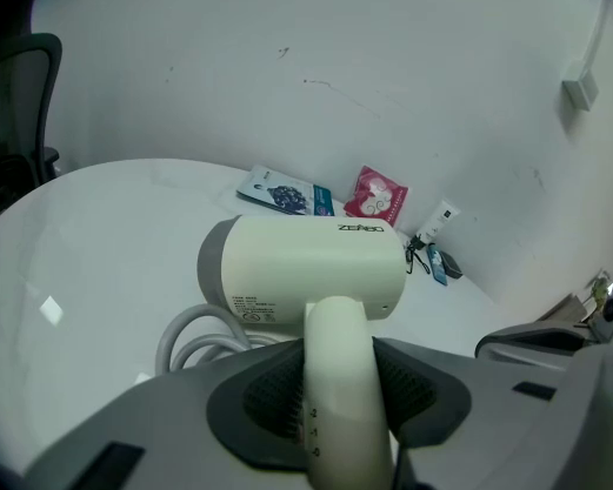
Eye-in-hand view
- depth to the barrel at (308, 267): 9.6 centimetres
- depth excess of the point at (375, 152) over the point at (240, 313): 18.2 centimetres
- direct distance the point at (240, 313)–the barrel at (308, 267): 5.2 centimetres
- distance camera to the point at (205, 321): 12.9 centimetres
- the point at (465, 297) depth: 31.3 centimetres
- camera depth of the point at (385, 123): 25.6 centimetres
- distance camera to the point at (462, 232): 31.8 centimetres
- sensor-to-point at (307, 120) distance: 27.9 centimetres
